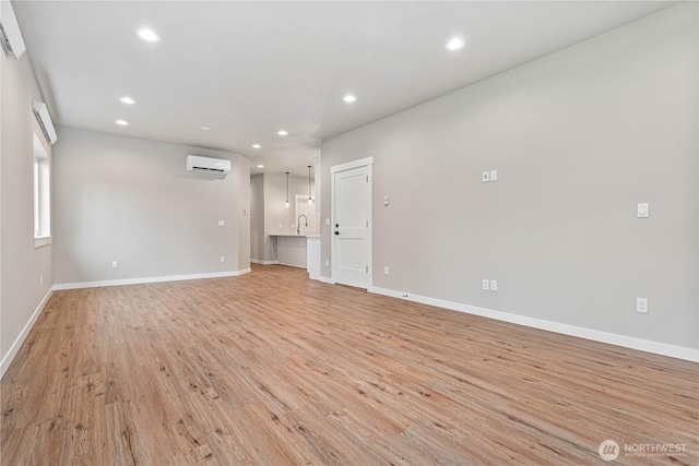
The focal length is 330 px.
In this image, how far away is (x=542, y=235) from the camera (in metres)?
3.32

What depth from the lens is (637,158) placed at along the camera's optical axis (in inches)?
108

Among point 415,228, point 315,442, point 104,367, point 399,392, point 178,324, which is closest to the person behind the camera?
point 315,442

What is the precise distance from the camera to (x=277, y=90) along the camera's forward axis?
407 centimetres

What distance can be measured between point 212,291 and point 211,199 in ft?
8.11

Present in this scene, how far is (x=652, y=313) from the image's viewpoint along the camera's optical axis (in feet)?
8.79

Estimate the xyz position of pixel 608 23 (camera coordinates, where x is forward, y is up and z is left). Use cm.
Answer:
(277, 174, -215)

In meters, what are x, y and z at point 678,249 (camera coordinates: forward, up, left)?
(2.56, -0.13, -2.53)

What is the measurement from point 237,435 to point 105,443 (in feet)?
1.94

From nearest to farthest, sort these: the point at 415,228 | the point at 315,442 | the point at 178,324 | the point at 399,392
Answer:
the point at 315,442, the point at 399,392, the point at 178,324, the point at 415,228

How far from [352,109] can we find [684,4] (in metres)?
3.35

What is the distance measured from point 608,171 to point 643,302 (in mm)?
1124

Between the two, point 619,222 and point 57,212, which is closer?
point 619,222

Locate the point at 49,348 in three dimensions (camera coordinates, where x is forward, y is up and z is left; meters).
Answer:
(2.79, -0.97, 2.51)

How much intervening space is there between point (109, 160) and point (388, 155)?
4.96 meters

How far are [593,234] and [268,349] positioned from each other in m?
3.02

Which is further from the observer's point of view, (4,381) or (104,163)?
(104,163)

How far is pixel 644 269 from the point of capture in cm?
271

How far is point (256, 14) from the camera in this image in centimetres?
263

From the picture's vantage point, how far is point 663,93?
2635 millimetres

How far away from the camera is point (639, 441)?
154cm

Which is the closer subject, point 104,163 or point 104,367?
point 104,367

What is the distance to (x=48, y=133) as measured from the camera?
431cm
